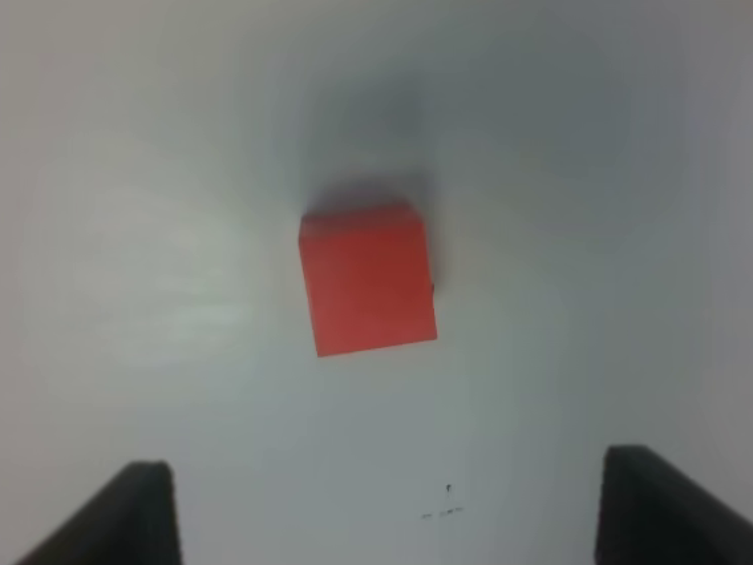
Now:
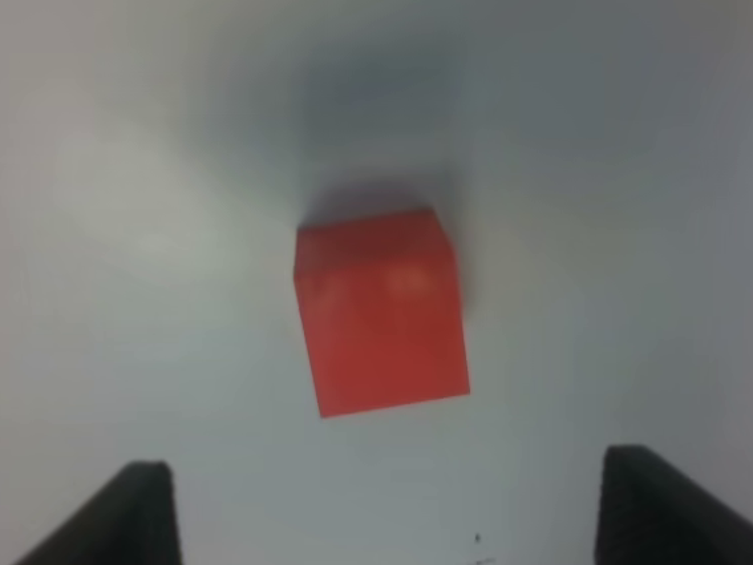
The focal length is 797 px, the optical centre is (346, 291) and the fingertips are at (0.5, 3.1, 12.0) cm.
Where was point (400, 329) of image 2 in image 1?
[382, 284]
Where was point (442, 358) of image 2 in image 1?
[415, 309]
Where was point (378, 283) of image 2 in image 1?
[365, 248]
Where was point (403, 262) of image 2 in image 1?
[384, 234]
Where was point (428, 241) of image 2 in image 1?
[404, 220]
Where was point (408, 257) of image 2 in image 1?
[388, 230]
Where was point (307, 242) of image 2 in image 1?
[309, 226]
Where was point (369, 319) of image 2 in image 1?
[358, 276]
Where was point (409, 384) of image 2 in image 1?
[389, 330]
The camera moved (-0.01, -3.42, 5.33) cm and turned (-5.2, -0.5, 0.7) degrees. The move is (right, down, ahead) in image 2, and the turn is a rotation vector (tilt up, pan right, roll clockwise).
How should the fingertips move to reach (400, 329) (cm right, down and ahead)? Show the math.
Same point in image 1: (382, 284)
Lens distortion: small
Without the rotation = (382, 284) rotated by (5.2, 0.5, -0.7) degrees = (389, 211)
Shift in y = 211 − 329 = -118 px
Pixels from centre = 211 − 291 = -80 px
Depth = (focal length × move down − pixels from centre × move ahead) / shift = (797 × (-3.42) − (-80) × 5.33) / (-118) = (-2725.74 − (-426.4)) / (-118) = -2299.34 / (-118) = 19.5 cm
Right of the camera = (x − centre x) × depth / focal length = (400 − 346) × 19.5 / 797 = 1.3 cm
Down from the camera = (y − centre y) × depth / focal length = (329 − 291) × 19.5 / 797 = 0.9 cm
Offset = (right, down, depth) − fingertips = (1.3, 0.9, 19.5) − (0.5, 3.1, 12.0) = (0.8, -2.2, 7.5) cm
Between the fingers? no
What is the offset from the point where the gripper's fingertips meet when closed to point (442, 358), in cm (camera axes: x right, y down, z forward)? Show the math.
Same point in image 1: (415, 309)
Lens distortion: small
Without the rotation = (415, 309) rotated by (5.2, 0.5, -0.7) degrees = (422, 236)
Shift in y = 236 − 358 = -122 px
Pixels from centre = 236 − 291 = -55 px
Depth = (focal length × move down − pixels from centre × move ahead) / shift = (797 × (-3.42) − (-55) × 5.33) / (-122) = (-2725.74 − (-293.15)) / (-122) = -2432.59 / (-122) = 19.9 cm
Right of the camera = (x − centre x) × depth / focal length = (442 − 346) × 19.9 / 797 = 2.4 cm
Down from the camera = (y − centre y) × depth / focal length = (358 − 291) × 19.9 / 797 = 1.7 cm
Offset = (right, down, depth) − fingertips = (2.4, 1.7, 19.9) − (0.5, 3.1, 12.0) = (1.9, -1.4, 7.9) cm
Between the fingers? no
